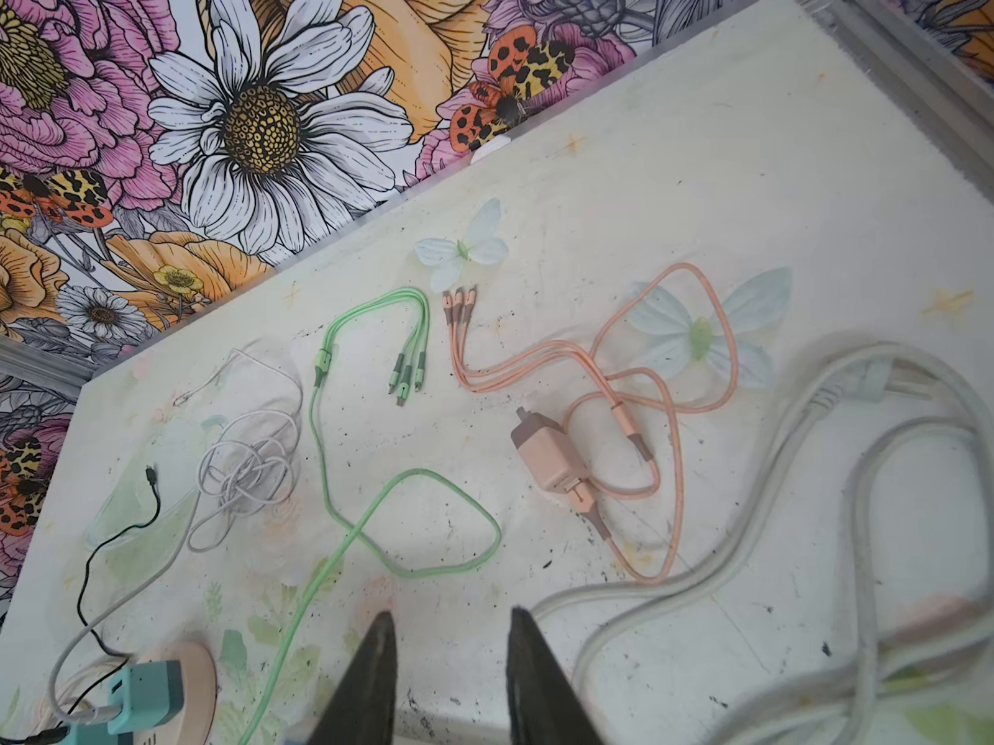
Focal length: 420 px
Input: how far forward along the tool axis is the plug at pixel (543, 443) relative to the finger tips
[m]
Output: About 0.174 meters, forward only.
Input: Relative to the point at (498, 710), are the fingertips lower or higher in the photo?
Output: In the photo, the fingertips appear higher than the point at (498, 710).
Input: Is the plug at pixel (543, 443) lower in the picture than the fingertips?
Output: No.
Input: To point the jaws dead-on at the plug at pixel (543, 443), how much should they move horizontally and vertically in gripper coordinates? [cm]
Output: Shift 6.0 centimeters right and 6.8 centimeters down.
